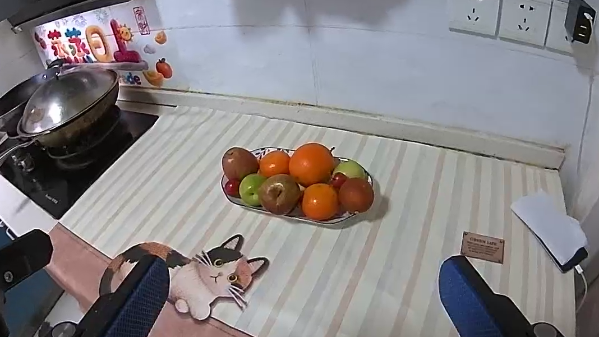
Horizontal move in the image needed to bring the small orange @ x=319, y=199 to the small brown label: right.
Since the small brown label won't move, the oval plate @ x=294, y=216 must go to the right in the image to meet it.
